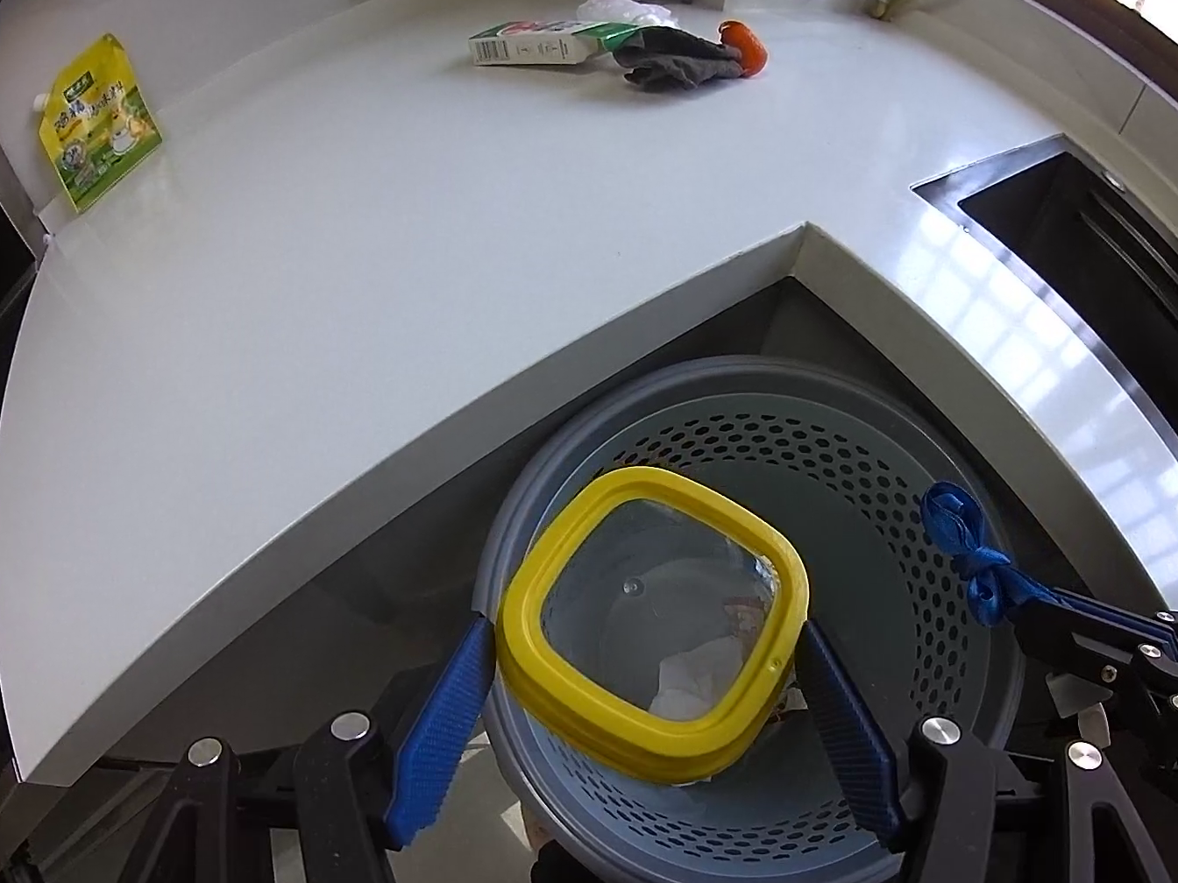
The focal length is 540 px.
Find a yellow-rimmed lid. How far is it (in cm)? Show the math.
Location: (653, 615)
Edge pixels: (529, 551), (776, 696)
Apparent span = √((776 − 529)² + (696 − 551)²) = 286 px
Real span ≈ 6.2 cm
Distance from the camera = focal length × real span ÷ apparent span = 540 × 6.2 ÷ 286 = 11.7 cm
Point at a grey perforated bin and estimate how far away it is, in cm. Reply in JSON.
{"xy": [828, 461], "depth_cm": 31.4}
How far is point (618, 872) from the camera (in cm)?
17.2
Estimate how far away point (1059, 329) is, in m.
0.216
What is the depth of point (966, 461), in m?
0.245
